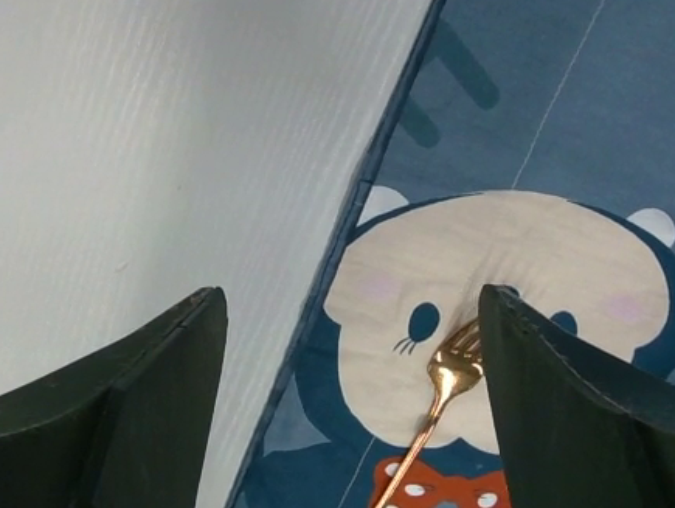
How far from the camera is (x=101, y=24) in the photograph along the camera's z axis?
19.1 cm

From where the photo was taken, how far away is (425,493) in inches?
11.46

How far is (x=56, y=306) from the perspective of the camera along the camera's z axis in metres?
0.24

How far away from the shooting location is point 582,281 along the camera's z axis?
9.21 inches

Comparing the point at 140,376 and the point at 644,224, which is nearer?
the point at 140,376

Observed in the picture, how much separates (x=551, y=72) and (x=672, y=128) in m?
0.05

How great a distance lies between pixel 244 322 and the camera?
24.6 centimetres

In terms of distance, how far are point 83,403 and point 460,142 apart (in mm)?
159

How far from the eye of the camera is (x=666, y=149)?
8.24 inches

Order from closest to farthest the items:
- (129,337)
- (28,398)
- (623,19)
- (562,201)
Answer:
1. (28,398)
2. (129,337)
3. (623,19)
4. (562,201)

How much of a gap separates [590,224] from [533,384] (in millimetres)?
133

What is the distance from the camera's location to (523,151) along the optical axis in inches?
8.22

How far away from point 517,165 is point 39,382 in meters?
0.17

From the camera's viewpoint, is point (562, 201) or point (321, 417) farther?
point (321, 417)

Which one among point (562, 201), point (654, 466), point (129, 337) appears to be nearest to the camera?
point (654, 466)

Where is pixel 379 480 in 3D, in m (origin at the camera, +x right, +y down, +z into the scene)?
(0.020, 0.106, 0.288)

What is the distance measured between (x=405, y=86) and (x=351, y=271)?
0.07 metres

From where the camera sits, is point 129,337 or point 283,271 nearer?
point 129,337

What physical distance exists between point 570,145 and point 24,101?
188 millimetres

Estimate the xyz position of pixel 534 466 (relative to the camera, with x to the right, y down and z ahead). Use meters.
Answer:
(0.034, 0.037, 0.107)

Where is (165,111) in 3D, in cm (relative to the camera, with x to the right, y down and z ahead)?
(-5.8, -4.9, 20.4)

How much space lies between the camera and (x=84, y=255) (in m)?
0.23

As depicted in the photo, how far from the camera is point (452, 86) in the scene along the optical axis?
0.650 feet
